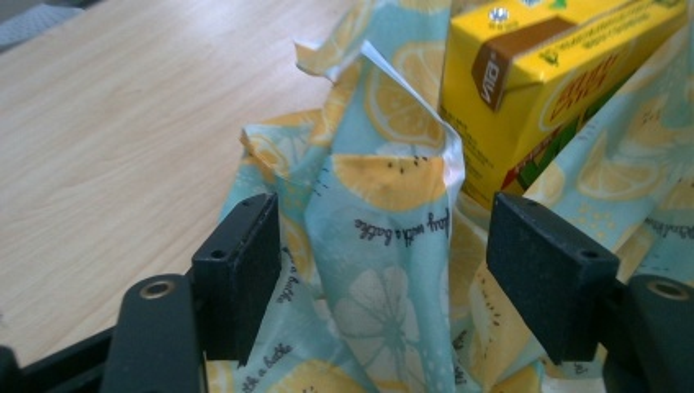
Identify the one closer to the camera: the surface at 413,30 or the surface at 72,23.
the surface at 413,30
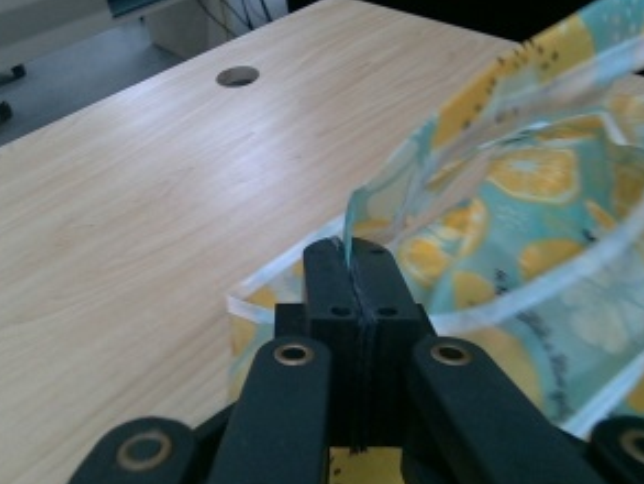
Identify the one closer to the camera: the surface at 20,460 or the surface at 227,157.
the surface at 20,460
